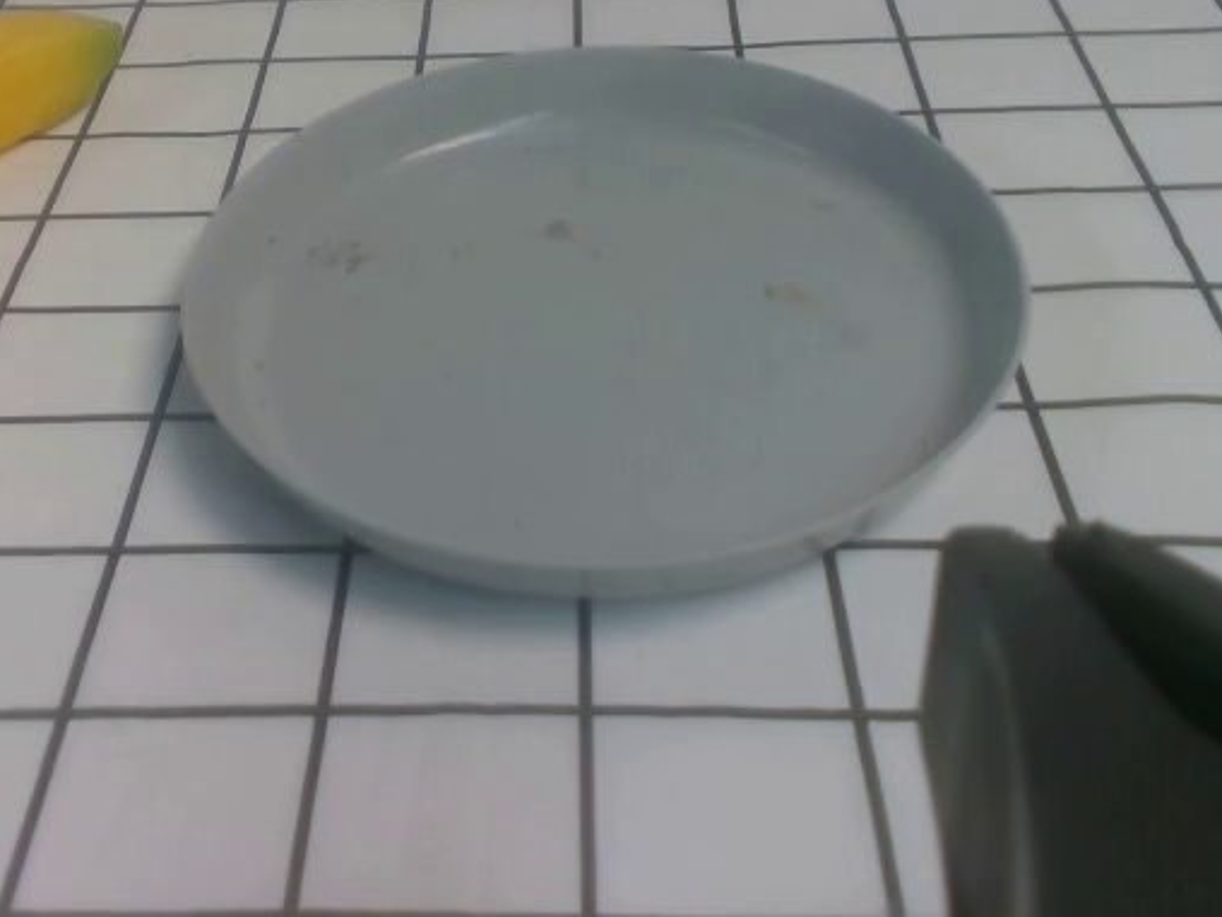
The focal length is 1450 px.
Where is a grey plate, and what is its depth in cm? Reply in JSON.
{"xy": [573, 321], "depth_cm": 34.4}
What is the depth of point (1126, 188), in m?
0.373
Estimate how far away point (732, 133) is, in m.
0.394
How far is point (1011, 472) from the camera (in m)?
0.302
